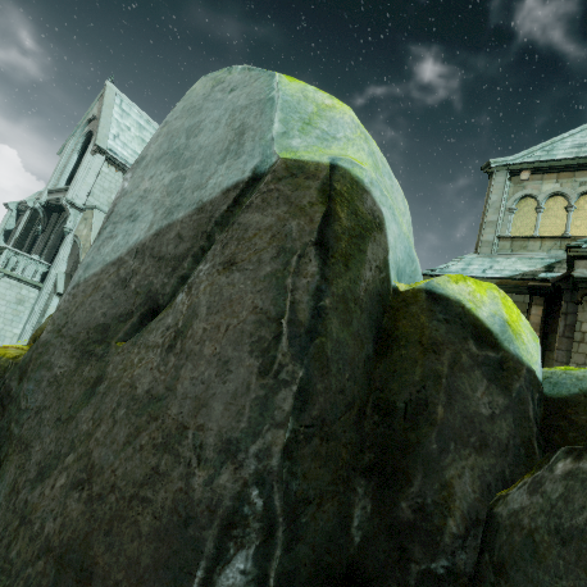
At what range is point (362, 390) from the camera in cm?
200

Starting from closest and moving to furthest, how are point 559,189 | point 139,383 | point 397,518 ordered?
point 397,518
point 139,383
point 559,189

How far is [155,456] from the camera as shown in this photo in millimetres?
1729

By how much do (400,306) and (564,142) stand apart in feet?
64.1

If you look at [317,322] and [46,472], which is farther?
[46,472]

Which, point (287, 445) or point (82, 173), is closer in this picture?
point (287, 445)

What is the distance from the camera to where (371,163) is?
286 cm

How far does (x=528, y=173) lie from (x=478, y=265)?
451 cm

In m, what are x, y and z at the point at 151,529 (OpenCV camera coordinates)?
(-0.55, 0.93, 1.59)

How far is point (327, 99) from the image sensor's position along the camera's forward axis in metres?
3.02

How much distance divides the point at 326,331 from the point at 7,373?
85.9 inches

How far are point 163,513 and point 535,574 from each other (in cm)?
134

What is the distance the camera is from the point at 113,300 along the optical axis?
2657mm

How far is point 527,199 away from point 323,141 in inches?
621

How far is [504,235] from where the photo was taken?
15237 mm

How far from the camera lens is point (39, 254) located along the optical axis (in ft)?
97.9

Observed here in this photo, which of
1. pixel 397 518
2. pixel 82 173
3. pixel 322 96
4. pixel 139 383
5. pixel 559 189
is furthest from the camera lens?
pixel 82 173

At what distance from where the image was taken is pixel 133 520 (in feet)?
5.40

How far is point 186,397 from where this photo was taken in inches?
71.1

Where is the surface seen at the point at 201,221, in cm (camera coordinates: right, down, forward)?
(-54, -43, 258)

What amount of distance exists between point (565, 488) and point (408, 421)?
77cm

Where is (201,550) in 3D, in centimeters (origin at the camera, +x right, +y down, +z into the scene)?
(-33, 94, 146)

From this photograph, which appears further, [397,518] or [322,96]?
[322,96]
